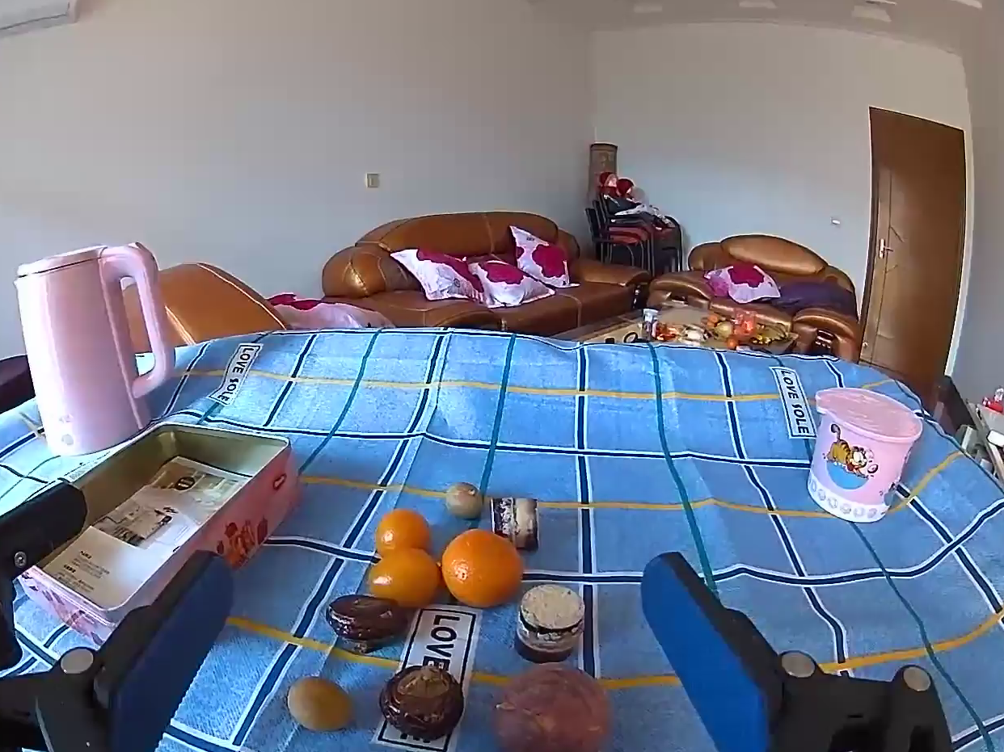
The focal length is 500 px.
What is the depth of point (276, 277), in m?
2.488
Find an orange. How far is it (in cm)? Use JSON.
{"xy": [480, 564], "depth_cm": 25.8}
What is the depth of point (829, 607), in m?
0.217
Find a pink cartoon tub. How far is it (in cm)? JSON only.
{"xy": [854, 476], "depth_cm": 27.9}
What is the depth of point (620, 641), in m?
0.231
